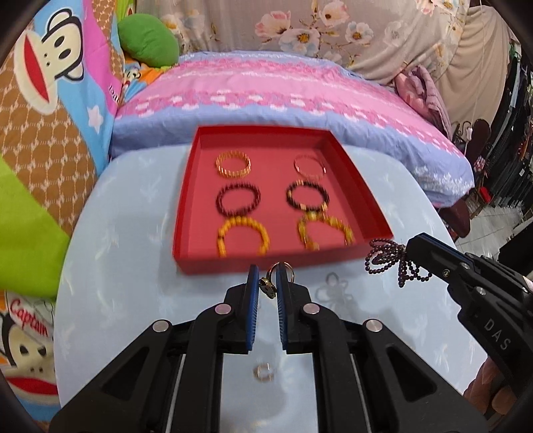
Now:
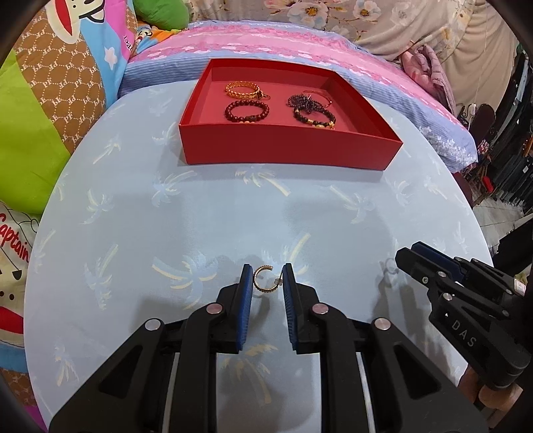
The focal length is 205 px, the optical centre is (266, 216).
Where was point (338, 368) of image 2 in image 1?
on the gripper
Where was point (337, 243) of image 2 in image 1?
hidden
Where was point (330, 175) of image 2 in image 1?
[319, 276]
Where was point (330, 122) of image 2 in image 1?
[324, 205]
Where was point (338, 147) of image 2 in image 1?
[327, 255]
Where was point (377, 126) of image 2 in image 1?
[370, 210]
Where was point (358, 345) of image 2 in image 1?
on the gripper
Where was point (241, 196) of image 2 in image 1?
hidden
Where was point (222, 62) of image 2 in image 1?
[211, 129]
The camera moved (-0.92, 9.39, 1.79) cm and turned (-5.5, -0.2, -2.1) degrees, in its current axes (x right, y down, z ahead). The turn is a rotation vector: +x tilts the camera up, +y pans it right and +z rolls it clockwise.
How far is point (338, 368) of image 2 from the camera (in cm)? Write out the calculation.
Match in image 1: it moves with the camera, so can't triangulate
Depth by eye ≈ 4.7 cm
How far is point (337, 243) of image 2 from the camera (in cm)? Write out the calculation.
Match in image 1: hidden, so can't triangulate
Depth by eye ≈ 16.8 cm
